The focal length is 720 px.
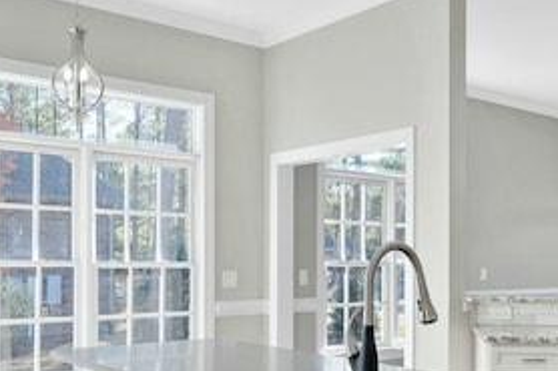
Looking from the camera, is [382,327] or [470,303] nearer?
[470,303]

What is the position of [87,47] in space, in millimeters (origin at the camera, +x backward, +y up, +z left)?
(-4987, 873, 1211)

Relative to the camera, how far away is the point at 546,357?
363cm

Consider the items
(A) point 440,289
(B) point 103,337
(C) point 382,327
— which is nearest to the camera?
(A) point 440,289

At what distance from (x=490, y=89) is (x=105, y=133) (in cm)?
386

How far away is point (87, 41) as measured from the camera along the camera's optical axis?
4.99 meters

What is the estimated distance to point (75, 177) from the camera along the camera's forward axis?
494 cm

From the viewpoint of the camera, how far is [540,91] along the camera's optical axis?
277 inches

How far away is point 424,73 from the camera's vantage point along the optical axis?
13.8 feet

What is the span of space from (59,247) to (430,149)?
96.6 inches

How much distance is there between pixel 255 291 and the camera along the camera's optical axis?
5538mm

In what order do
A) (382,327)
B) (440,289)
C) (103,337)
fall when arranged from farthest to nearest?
(382,327) → (103,337) → (440,289)

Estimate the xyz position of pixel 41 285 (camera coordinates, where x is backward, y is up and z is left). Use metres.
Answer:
(-4.74, -0.65, 1.48)

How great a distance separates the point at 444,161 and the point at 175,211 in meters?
2.15

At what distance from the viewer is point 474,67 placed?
635 centimetres

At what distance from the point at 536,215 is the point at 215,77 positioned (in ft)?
13.0

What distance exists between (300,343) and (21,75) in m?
2.84

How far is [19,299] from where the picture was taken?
15.3 ft

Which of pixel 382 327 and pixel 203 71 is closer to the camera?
pixel 203 71

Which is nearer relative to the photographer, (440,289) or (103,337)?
(440,289)

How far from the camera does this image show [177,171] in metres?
5.37

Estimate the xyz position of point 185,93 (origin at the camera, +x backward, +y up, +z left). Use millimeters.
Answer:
(-5317, 633, 635)

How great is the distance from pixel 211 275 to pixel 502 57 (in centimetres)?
297
